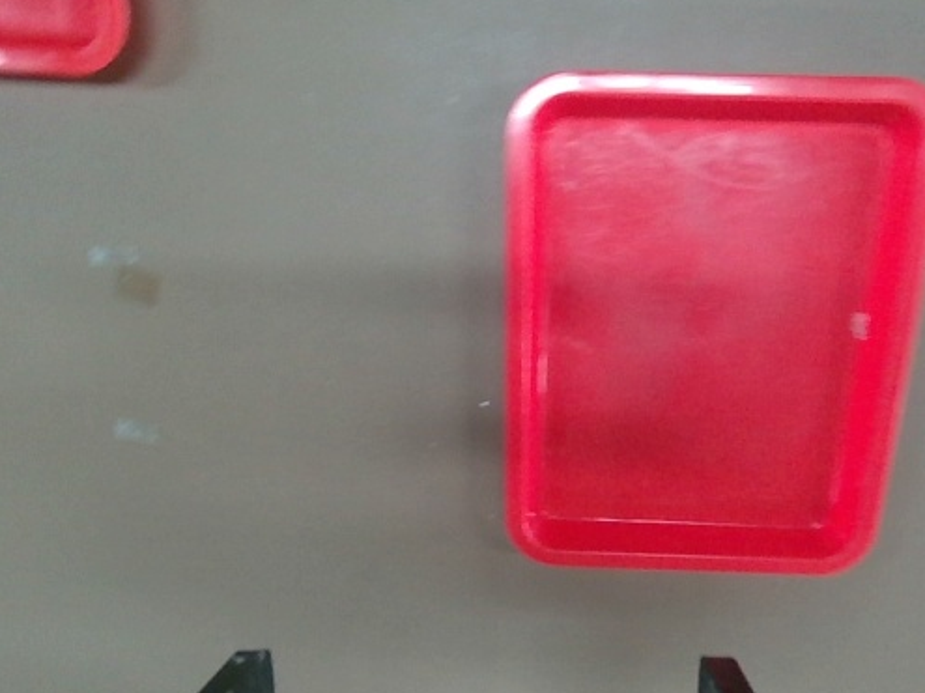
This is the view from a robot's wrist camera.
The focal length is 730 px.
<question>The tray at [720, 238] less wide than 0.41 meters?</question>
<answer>Yes.</answer>
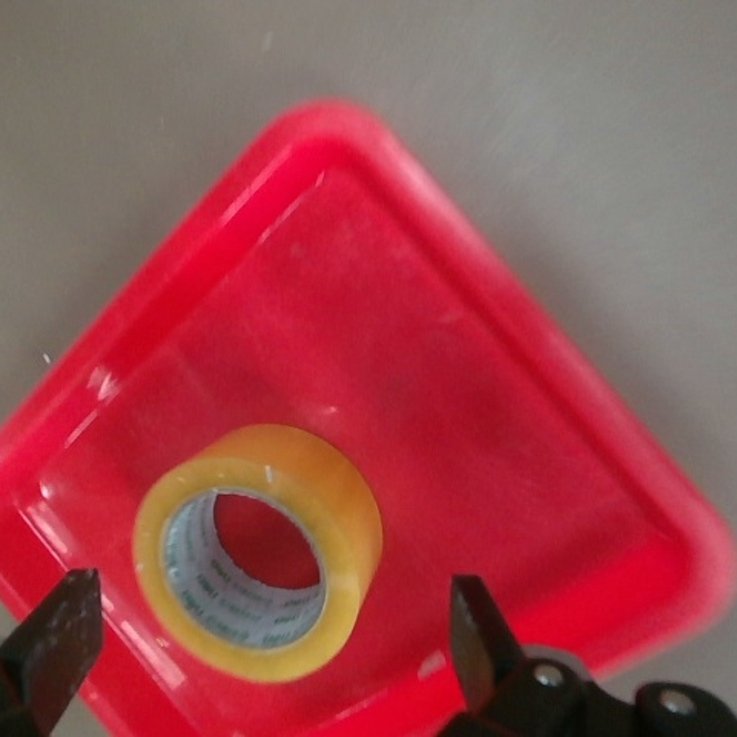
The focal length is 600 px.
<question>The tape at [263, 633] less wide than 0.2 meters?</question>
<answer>Yes.</answer>
